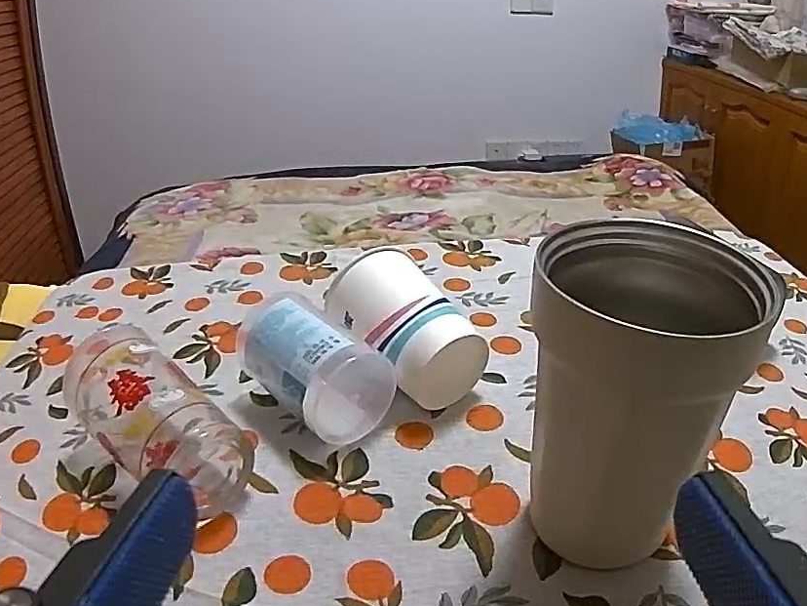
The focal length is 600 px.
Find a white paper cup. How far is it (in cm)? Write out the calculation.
Location: (380, 295)
Endpoints: (349, 264), (468, 391)
Size in pixels = √((468 - 349)² + (391 - 264)²) = 174 px
Real size ≈ 10.1 cm
Depth = focal length · real size / size in pixels = 600 · 10.1 / 174 = 34.8 cm
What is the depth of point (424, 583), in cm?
23.7
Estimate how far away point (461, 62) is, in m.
2.146
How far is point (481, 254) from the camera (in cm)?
51.0
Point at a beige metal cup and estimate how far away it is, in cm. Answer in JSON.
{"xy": [634, 299], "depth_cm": 23.7}
